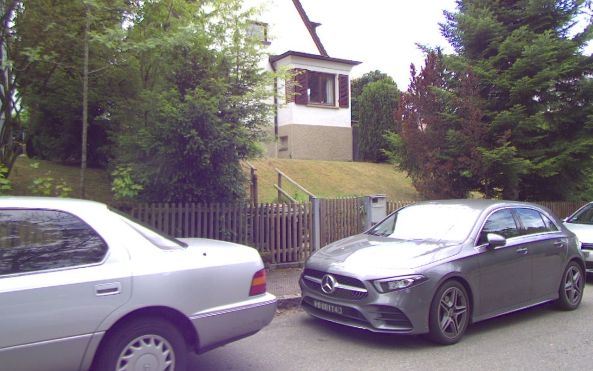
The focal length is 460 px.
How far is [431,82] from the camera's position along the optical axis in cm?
1285

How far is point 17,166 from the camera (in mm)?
10595

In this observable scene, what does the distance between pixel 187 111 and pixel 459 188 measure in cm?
976

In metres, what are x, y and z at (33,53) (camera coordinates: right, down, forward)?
(-3.70, -1.79, 6.08)

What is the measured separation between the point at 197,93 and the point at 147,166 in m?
1.31

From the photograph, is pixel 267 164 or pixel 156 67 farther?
pixel 267 164

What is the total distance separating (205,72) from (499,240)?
4.70m

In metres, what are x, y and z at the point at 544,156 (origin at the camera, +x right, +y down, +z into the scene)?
(6.10, -0.68, 12.15)

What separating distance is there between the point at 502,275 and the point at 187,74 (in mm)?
5077

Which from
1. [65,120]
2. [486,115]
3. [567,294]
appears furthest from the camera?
[486,115]

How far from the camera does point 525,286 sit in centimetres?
587

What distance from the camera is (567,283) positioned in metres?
6.59

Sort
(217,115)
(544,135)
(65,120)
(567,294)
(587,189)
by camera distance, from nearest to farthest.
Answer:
(567,294)
(217,115)
(65,120)
(544,135)
(587,189)

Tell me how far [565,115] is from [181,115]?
36.6 ft

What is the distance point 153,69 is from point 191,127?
53.1 inches

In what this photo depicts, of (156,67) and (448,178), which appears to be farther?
(448,178)

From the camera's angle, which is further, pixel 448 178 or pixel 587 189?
pixel 587 189

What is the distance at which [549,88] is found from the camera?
1210cm

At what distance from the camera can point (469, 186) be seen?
1479 centimetres

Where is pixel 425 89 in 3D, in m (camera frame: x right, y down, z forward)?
(3.59, -2.61, 13.46)

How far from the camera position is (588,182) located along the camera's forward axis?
1809 cm

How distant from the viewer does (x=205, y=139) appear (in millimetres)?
6564

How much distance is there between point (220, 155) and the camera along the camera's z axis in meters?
7.06
